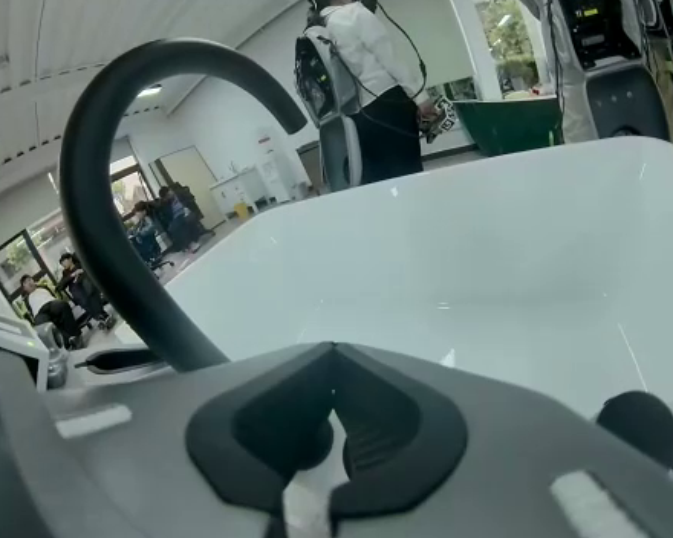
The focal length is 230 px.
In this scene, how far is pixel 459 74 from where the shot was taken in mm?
2059

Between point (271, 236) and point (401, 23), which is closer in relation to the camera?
point (271, 236)

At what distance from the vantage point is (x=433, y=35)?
71.96 inches

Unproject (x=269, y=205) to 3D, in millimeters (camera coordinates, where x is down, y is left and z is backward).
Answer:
(-1122, 1202, -3957)

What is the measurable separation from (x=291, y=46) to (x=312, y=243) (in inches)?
129.48

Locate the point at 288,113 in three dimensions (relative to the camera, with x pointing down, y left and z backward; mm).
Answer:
(-133, 43, -171)

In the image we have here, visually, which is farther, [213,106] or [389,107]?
[213,106]

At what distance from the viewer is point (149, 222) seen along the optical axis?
9.176ft

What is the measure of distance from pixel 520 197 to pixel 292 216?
751mm

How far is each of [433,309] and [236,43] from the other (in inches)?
163.15

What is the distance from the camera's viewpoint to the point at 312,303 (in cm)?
98.0

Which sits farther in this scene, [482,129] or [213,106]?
[213,106]

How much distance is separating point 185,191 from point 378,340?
3852 millimetres

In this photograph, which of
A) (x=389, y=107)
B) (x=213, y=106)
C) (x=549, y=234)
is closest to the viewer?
(x=549, y=234)

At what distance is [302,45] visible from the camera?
72.9cm

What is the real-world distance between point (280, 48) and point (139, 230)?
10.778 feet

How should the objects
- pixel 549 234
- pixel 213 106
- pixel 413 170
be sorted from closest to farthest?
pixel 549 234, pixel 413 170, pixel 213 106

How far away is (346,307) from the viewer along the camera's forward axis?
0.918m

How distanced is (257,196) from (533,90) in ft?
14.481

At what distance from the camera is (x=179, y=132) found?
3725 mm

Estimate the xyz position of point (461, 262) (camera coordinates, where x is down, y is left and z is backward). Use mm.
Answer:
(-13, -380, -660)

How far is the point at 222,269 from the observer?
77.6 cm

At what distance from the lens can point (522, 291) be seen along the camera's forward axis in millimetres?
602
